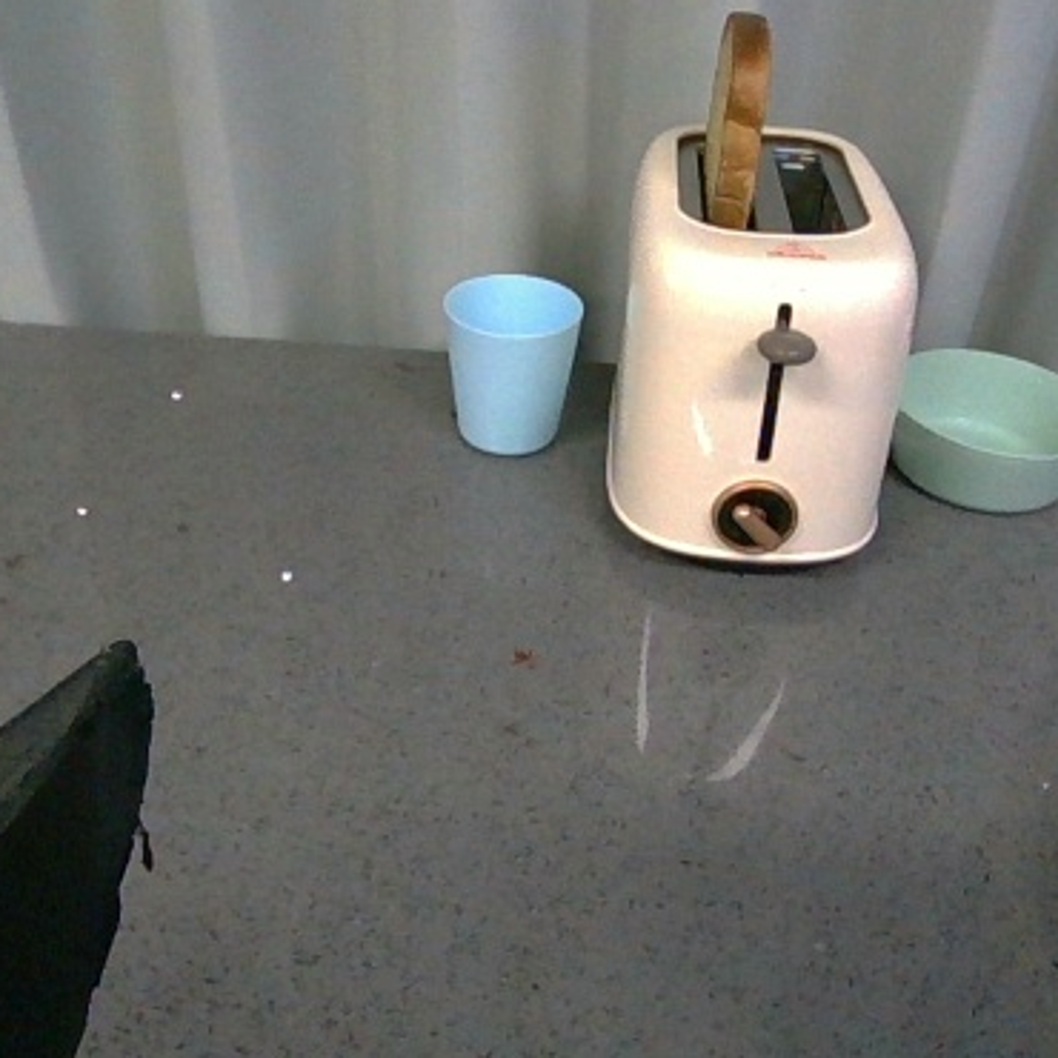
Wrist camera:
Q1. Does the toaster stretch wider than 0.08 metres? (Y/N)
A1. Y

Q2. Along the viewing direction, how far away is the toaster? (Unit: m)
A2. 0.487

